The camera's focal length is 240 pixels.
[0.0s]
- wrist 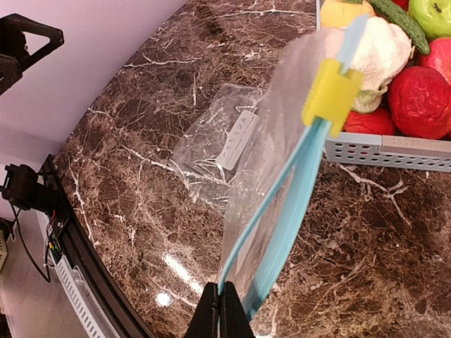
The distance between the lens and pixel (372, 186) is 0.246 meters.
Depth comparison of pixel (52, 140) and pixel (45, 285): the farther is pixel (52, 140).
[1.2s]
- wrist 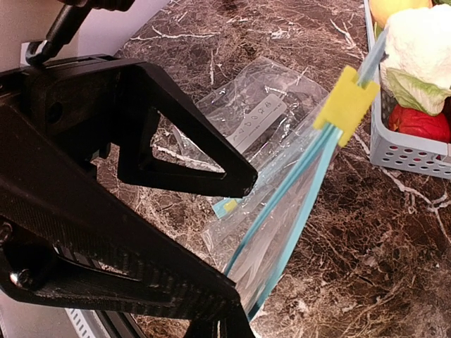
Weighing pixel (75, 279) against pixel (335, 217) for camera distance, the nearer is pixel (75, 279).
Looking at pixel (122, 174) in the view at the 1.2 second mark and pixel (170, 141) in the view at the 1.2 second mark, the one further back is pixel (170, 141) in the view at the 1.2 second mark.
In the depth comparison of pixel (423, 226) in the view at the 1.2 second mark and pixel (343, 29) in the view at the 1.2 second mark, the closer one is pixel (423, 226) in the view at the 1.2 second mark.
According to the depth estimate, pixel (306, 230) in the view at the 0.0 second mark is 0.261 meters from the camera.
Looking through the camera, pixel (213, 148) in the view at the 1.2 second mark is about 0.104 meters away.
